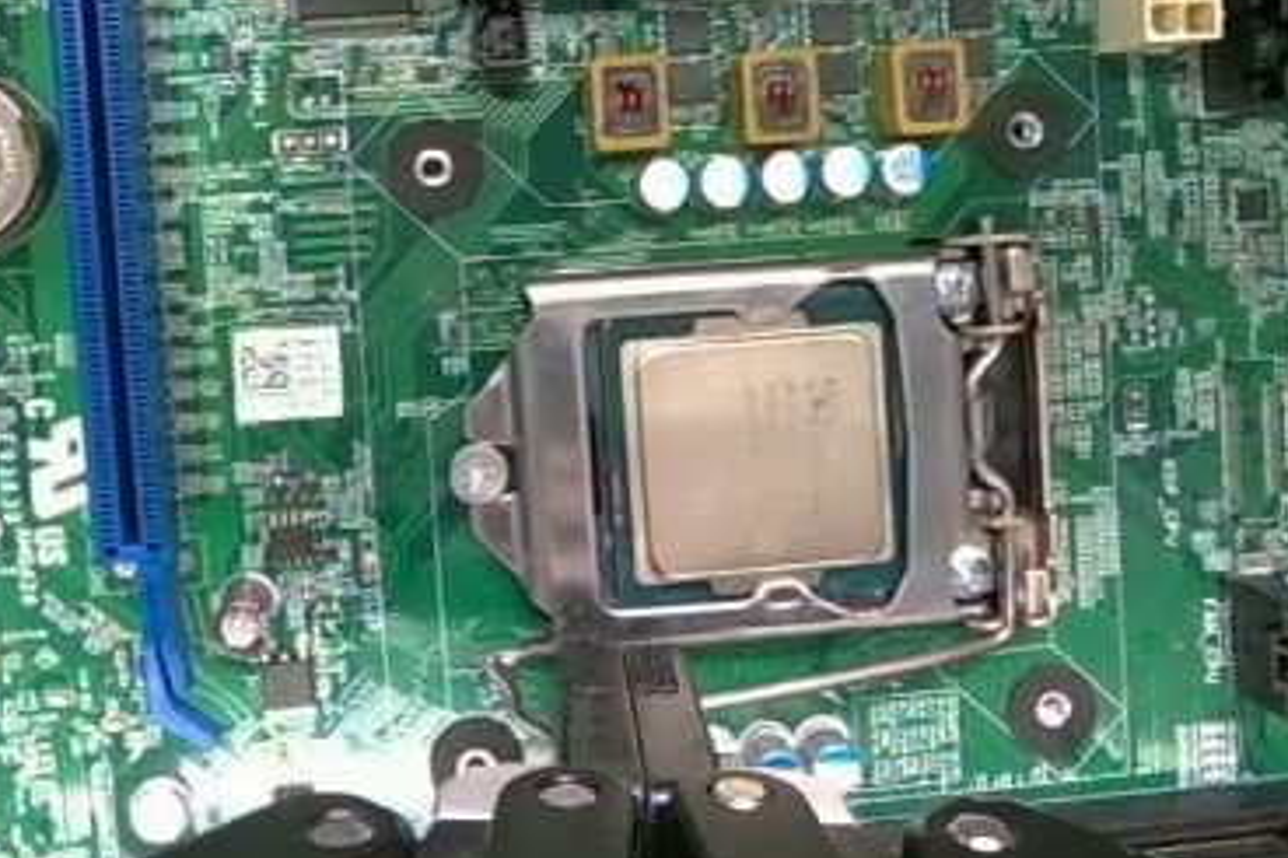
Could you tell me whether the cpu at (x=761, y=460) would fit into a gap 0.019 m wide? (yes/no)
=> No.
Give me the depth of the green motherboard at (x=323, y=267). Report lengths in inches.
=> Roughly 6.8 in.
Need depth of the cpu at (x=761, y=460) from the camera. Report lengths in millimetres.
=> The camera is 171 mm from the cpu at (x=761, y=460).
